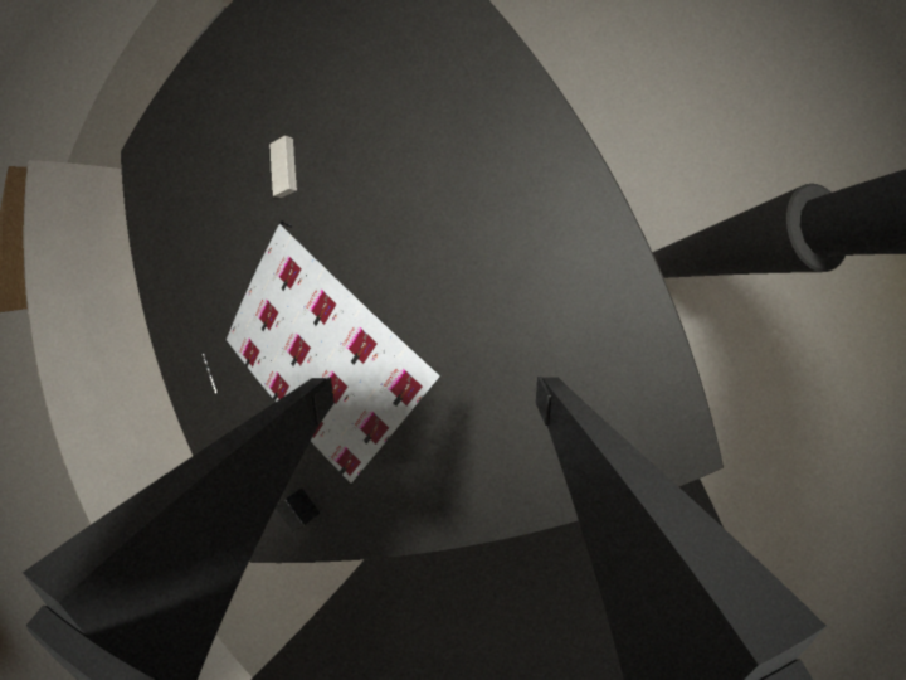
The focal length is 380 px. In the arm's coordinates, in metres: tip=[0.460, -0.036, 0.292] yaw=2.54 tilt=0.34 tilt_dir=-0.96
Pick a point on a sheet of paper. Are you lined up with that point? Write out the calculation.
Sheet of paper: at (324, 340)
Where the gripper would land: (529, 321)
Error right in the image: about -0.252 m
Error up in the image: about -0.030 m
Image right, in the arm's axes = (cos(yaw), sin(yaw)) = (cos(2.54), sin(2.54)) = (-0.824, 0.566)
Image up, in the arm's axes = (-sin(yaw), cos(yaw)) = (-0.566, -0.824)
Move = error right * image right + error up * image up = -0.252 * (-0.824, 0.566) + (-0.030) * (-0.566, -0.824) = (0.225, -0.118) m
New position = tip + move = (0.460, -0.036) + (0.225, -0.118) = (0.685, -0.154) m
Length of the move = sqrt(0.225^2 + (-0.118)^2) = 0.254 m
Lined up (within 0.02 m)? 0.254 >= 0.02, so no
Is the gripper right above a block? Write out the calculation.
Block: at (283, 166)
Where the gripper would land: (529, 321)
Error right in the image: about -0.305 m
Error up in the image: about 0.199 m
Image right, in the arm's axes = (cos(yaw), sin(yaw)) = (cos(2.54), sin(2.54)) = (-0.824, 0.566)
Image up, in the arm's axes = (-sin(yaw), cos(yaw)) = (-0.566, -0.824)
Move = error right * image right + error up * image up = -0.305 * (-0.824, 0.566) + 0.199 * (-0.566, -0.824) = (0.139, -0.337) m
New position = tip + move = (0.460, -0.036) + (0.139, -0.337) = (0.599, -0.373) m
Length of the move = sqrt(0.139^2 + (-0.337)^2) = 0.365 m
Lined up (within 0.02 m)? 0.365 >= 0.02, so no
